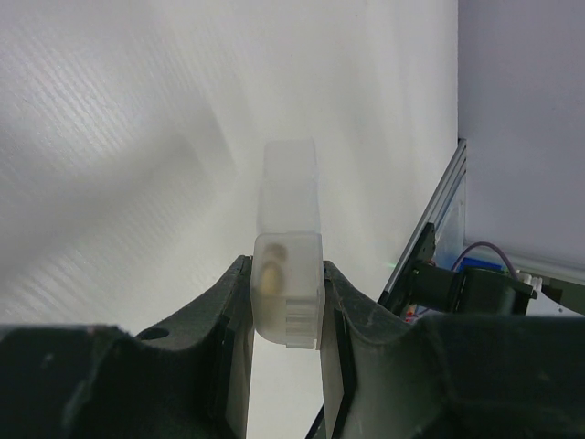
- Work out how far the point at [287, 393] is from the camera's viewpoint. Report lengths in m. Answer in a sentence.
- I'd say 0.324 metres.
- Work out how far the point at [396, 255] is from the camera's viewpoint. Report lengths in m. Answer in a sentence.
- I'd say 0.490 metres.
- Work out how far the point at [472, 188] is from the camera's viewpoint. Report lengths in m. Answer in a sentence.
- I'd say 0.745 metres.
